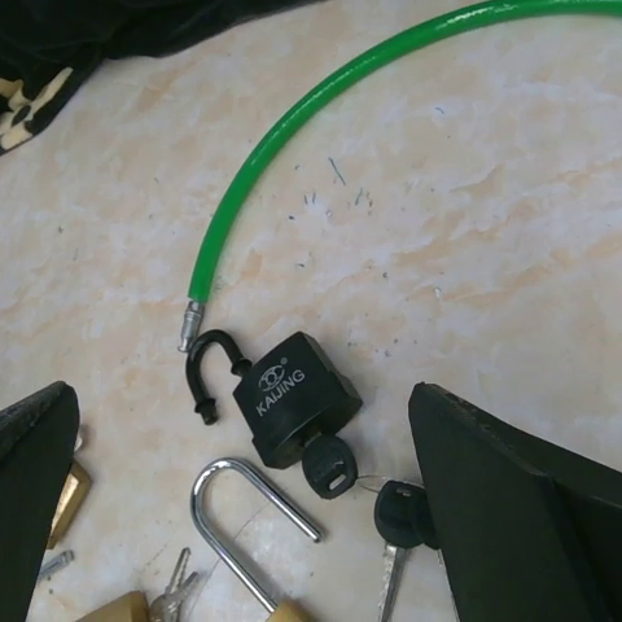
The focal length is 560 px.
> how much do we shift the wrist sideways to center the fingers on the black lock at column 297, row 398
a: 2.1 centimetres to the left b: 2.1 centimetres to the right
b: 2.1 centimetres to the right
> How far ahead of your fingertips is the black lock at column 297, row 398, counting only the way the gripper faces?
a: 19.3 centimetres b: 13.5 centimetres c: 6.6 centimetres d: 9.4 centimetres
c: 6.6 centimetres
